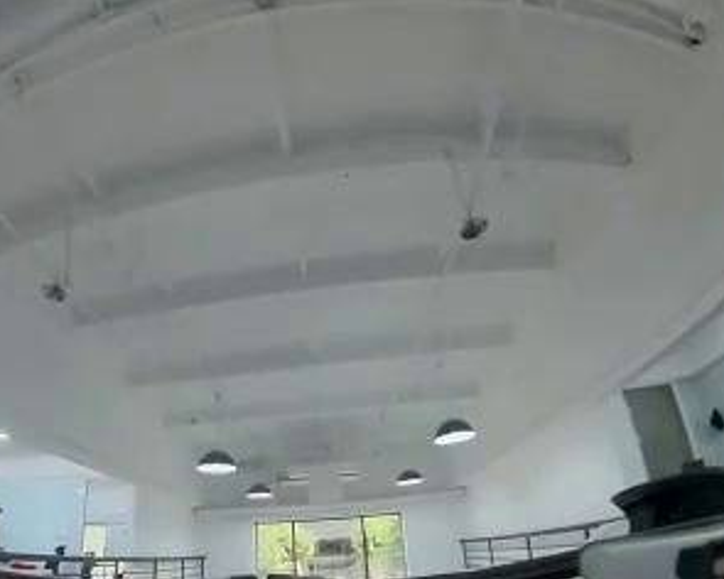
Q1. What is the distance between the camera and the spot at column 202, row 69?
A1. about 208 centimetres

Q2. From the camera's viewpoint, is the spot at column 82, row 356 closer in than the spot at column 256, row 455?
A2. yep

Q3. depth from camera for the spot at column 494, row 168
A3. about 318 centimetres

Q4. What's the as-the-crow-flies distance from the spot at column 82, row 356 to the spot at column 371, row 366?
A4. about 393 centimetres

